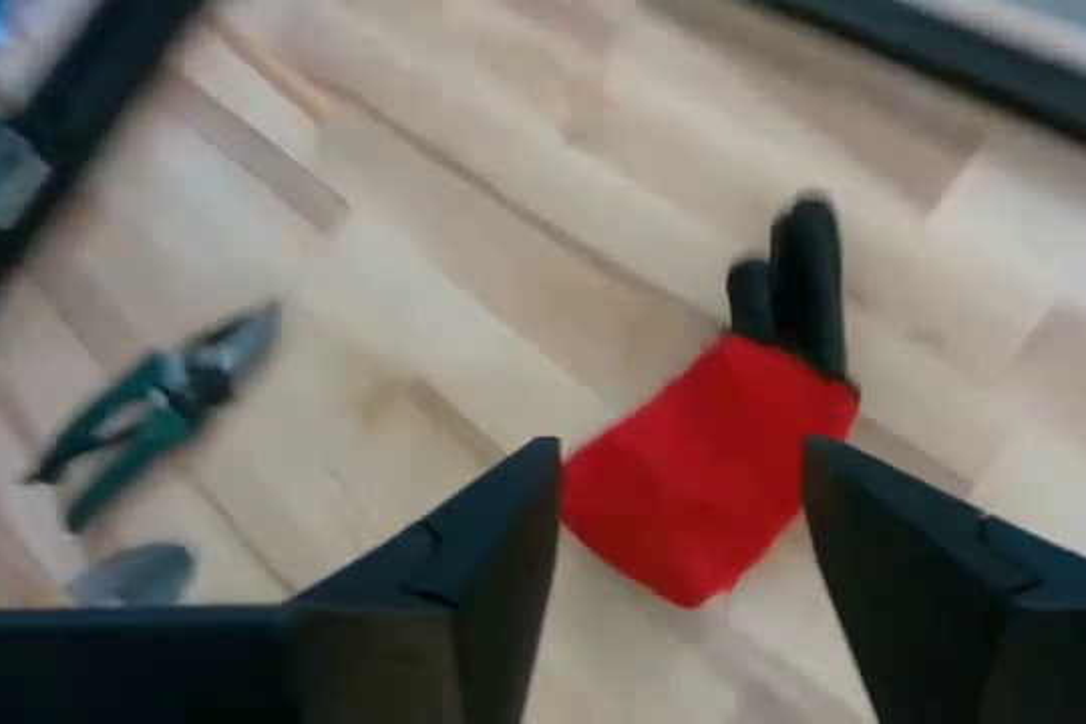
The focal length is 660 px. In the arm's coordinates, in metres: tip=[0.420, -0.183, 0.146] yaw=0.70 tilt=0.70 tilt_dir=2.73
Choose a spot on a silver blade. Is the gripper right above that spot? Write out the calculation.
Silver blade: pixel (141, 576)
Where the gripper would land: (786, 498)
Error right in the image: about -0.330 m
Error up in the image: about -0.033 m
Image right, in the arm's axes = (cos(yaw), sin(yaw)) = (cos(0.70), sin(0.70)) = (0.765, 0.644)
Image up, in the arm's axes = (-sin(yaw), cos(yaw)) = (-0.644, 0.765)
Move = error right * image right + error up * image up = -0.330 * (0.765, 0.644) + (-0.033) * (-0.644, 0.765) = (-0.231, -0.238) m
Target = tip + move = (0.420, -0.183) + (-0.231, -0.238) = (0.189, -0.421) m
Distance to move = sqrt((-0.231)^2 + (-0.238)^2) = 0.332 m
Lined up (within 0.02 m)? 0.332 >= 0.02, so no
